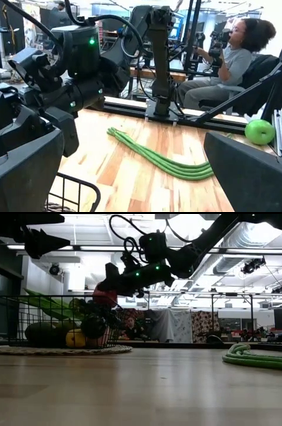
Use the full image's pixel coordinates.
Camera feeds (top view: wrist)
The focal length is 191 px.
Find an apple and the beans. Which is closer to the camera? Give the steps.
Apple: pixel (259, 131), depth ≈ 59.2 cm
Beans: pixel (167, 159), depth ≈ 49.6 cm
Comparison: 49.6 < 59.2
Closer to the camera: beans
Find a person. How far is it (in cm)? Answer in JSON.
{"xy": [231, 59], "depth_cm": 167.9}
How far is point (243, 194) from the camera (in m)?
0.078
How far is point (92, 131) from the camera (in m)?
0.620
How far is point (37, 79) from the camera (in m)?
0.227
